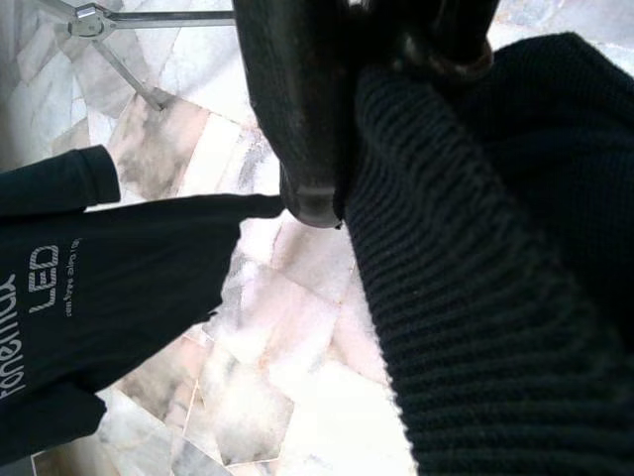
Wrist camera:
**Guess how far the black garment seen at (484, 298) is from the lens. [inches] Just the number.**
2.3

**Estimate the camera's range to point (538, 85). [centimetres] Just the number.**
8.4

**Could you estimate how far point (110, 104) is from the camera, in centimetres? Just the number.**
123.5

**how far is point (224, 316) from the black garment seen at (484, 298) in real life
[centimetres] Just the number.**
103.3

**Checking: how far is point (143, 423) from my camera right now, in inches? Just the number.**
50.5

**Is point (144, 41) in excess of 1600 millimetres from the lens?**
no

